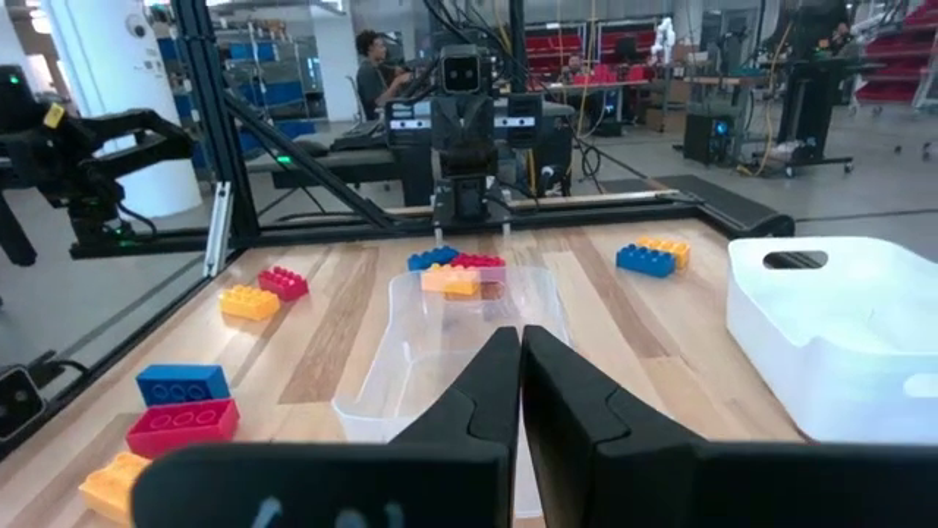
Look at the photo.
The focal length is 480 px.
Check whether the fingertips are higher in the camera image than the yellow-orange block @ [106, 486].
yep
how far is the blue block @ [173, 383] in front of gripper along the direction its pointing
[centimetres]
22.0
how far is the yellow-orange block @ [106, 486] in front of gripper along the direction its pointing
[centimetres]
12.5
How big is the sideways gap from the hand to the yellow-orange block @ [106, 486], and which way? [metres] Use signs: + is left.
+0.238
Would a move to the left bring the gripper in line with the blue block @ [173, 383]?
yep
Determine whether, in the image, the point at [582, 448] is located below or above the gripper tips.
below
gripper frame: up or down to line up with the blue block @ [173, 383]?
down
